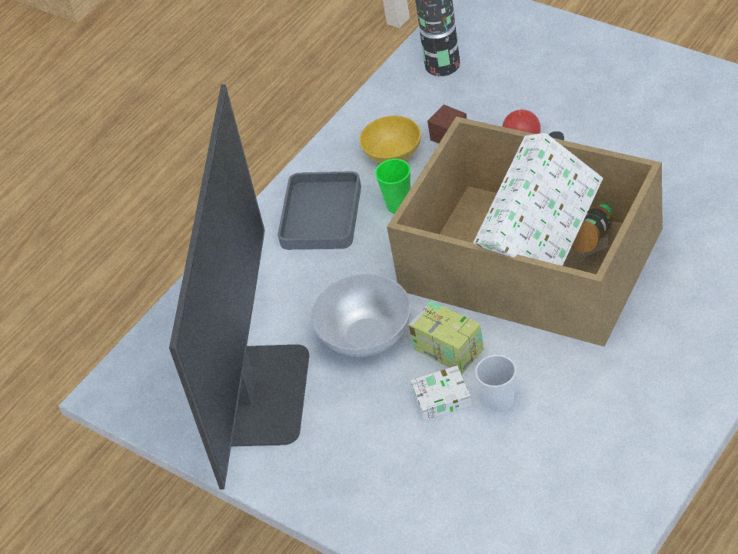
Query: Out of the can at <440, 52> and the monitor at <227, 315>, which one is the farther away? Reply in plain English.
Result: Farther: the can
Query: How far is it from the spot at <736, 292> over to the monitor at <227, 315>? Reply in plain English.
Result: It's about 0.91 meters.
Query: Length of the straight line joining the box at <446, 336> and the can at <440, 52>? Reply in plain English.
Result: About 0.76 meters, straight-line.
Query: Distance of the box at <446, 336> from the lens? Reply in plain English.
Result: The camera is 2.83 meters from the box at <446, 336>.
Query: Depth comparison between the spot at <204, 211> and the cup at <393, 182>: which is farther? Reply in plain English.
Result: The more distant is the cup at <393, 182>.
